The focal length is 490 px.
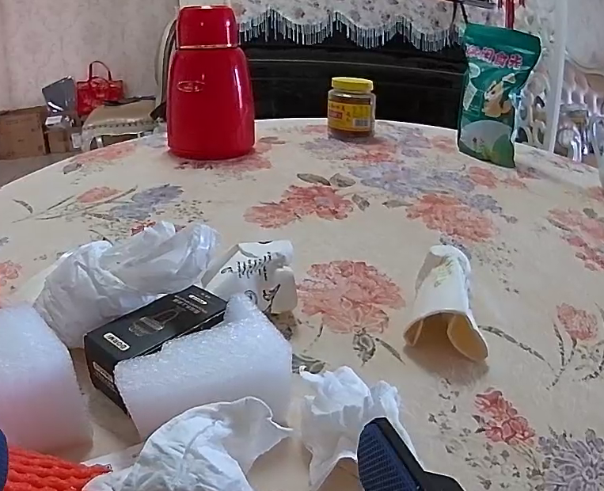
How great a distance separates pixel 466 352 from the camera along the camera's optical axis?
0.323 metres

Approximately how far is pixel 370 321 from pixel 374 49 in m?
2.439

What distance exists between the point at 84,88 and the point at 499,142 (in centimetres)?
364.2

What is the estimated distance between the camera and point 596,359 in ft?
1.098

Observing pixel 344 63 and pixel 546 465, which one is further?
pixel 344 63

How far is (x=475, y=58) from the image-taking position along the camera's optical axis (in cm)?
82.9

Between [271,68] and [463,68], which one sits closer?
[271,68]

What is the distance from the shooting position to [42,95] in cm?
367.0

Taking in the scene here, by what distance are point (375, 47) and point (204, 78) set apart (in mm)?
2069

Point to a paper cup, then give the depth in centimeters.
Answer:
[443, 308], 31.3 centimeters

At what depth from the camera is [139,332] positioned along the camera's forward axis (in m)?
0.259

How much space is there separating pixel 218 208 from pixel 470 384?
0.345m

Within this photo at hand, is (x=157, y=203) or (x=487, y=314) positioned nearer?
(x=487, y=314)

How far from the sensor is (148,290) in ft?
0.919

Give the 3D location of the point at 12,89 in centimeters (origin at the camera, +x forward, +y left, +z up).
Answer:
(359.3, 244.2, 145.7)

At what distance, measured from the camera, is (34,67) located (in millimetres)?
3565

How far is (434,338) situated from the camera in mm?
347

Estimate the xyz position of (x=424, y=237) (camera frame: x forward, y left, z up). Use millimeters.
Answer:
(512, -132, 11)

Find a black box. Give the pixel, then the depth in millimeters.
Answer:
[154,324], 268 millimeters
